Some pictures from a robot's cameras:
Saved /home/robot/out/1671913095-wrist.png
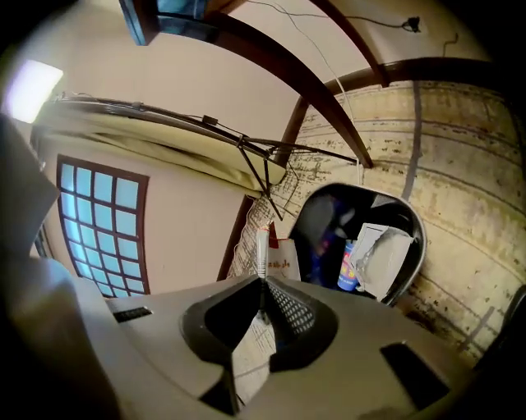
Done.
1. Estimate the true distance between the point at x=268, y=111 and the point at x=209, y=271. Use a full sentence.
Between the point at x=268, y=111 and the point at x=209, y=271, the distance is 160.3 centimetres.
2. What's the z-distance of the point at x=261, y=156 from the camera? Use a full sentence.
The point at x=261, y=156 lies at roughly 71.4 centimetres from the camera.
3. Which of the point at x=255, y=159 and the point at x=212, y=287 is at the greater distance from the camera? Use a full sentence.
When the point at x=255, y=159 and the point at x=212, y=287 are compared by camera distance, the farther is the point at x=255, y=159.
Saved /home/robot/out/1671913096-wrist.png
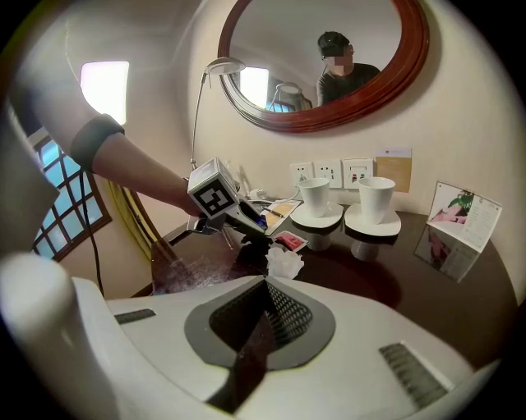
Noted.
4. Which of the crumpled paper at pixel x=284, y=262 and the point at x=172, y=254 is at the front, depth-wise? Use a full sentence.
In the depth comparison of the crumpled paper at pixel x=284, y=262 and the point at x=172, y=254, the closer one is the crumpled paper at pixel x=284, y=262.
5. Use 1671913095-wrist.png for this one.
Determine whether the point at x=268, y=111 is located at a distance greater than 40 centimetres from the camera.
Yes.
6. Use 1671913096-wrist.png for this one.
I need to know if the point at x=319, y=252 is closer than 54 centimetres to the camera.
Yes.
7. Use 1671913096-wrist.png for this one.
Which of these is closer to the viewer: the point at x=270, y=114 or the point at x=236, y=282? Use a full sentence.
Weighing the point at x=270, y=114 against the point at x=236, y=282 for camera distance, the nearer is the point at x=236, y=282.
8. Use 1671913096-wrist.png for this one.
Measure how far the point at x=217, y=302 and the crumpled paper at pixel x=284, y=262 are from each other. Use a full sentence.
Measured point to point, the point at x=217, y=302 and the crumpled paper at pixel x=284, y=262 are 16.2 centimetres apart.
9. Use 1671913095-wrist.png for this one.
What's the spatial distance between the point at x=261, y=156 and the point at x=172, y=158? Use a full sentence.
The Euclidean distance from the point at x=261, y=156 to the point at x=172, y=158 measures 56.8 centimetres.
